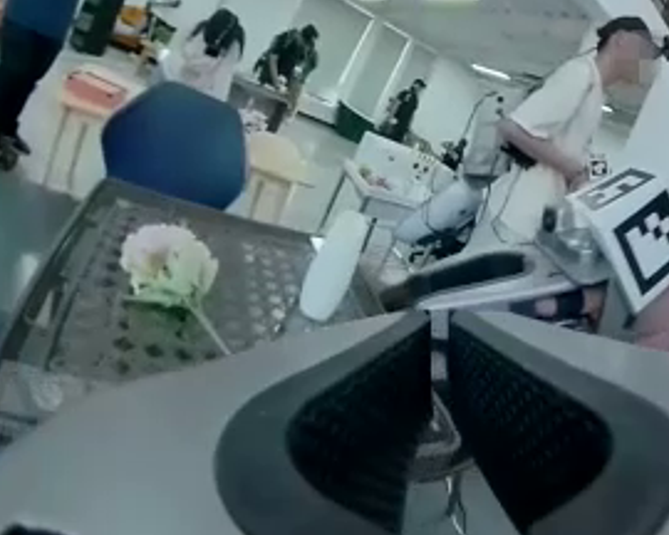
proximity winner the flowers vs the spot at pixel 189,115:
the flowers
